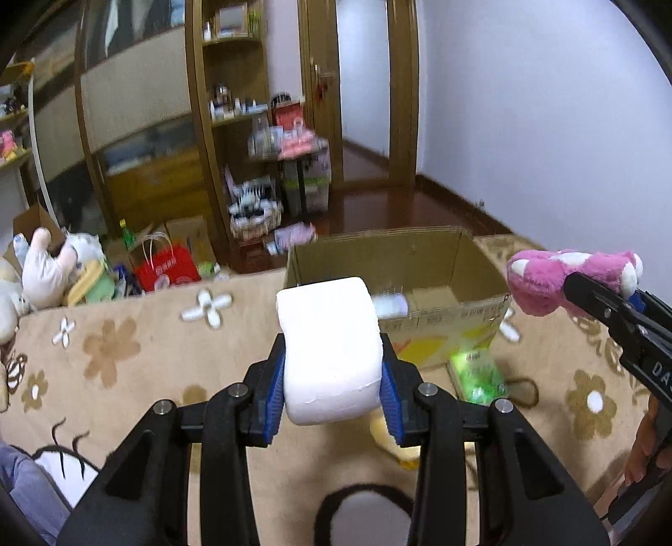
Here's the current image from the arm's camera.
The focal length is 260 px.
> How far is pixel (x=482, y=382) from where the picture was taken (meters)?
Maybe 0.232 m.
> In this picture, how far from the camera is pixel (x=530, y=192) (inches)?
Its depth is about 40.9 in.
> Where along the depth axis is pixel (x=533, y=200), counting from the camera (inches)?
I'd estimate 40.8 in.
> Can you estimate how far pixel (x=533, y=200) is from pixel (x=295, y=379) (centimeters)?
approx 150.4 cm
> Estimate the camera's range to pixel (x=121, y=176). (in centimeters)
I'd estimate 98.9 cm.
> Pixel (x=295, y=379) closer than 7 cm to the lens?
No
